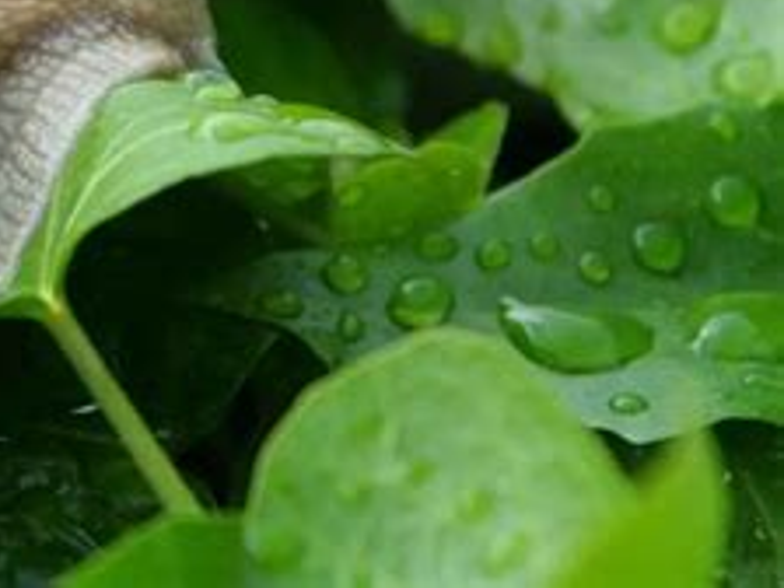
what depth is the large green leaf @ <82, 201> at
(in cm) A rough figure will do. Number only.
30
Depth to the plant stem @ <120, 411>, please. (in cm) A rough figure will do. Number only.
29
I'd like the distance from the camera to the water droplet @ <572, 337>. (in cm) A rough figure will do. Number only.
31
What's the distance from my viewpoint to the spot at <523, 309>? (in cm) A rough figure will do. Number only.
31
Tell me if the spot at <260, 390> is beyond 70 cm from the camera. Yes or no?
No
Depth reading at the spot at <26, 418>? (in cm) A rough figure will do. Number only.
31
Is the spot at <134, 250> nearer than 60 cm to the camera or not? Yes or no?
Yes
